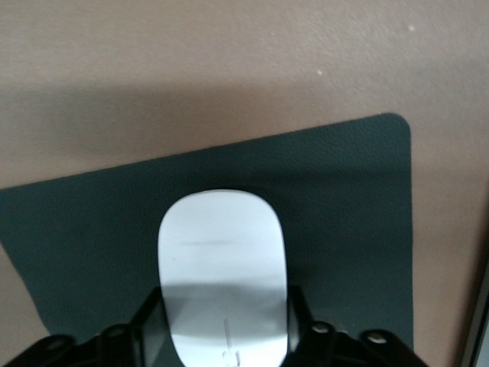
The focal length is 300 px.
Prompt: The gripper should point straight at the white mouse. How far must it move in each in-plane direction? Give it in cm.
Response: Jog 0.1 cm to the left and 2.8 cm up.

